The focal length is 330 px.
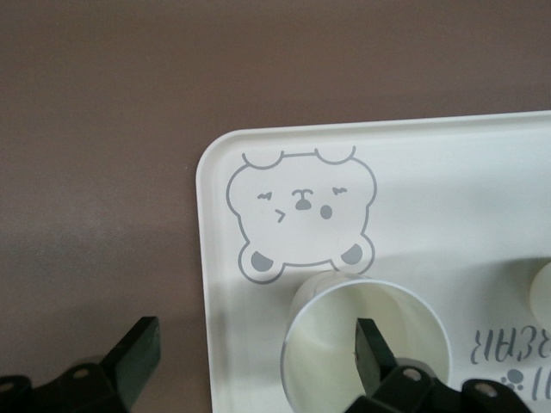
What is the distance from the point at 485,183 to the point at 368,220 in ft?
0.286

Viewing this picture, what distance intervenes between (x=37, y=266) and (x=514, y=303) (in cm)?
33.4

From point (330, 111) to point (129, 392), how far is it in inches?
7.85

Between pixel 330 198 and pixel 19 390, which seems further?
pixel 330 198

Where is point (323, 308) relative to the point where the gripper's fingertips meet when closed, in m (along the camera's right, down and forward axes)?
(0.041, 0.005, 0.065)

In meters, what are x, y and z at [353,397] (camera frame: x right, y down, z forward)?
(0.046, 0.115, 0.202)

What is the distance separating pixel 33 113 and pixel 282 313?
8.77 inches

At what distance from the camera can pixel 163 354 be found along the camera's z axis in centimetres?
22.9

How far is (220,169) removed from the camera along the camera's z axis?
22.8 cm

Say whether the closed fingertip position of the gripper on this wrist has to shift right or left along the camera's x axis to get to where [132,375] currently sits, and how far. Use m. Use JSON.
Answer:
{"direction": "left", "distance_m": 0.044}

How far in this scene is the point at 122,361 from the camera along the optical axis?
116mm

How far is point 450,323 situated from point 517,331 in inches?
1.89

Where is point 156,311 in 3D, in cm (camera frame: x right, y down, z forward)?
(-8.4, 7.0, 23.0)

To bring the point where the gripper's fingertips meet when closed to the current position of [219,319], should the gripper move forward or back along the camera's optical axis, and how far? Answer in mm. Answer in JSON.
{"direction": "forward", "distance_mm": 63}

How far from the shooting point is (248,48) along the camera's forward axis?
234 mm

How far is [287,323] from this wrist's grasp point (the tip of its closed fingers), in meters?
0.068

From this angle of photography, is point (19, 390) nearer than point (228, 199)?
Yes

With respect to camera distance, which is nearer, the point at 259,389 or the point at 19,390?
the point at 19,390

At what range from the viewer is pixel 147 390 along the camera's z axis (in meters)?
0.228

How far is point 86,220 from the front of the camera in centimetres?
23.0

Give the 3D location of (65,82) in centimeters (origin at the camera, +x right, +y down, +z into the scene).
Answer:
(-14.9, -9.0, 23.2)

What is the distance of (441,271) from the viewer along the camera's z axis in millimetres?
232

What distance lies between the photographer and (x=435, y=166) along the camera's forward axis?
0.233 m

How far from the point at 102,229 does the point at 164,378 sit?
111 mm

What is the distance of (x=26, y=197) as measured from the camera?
230 millimetres
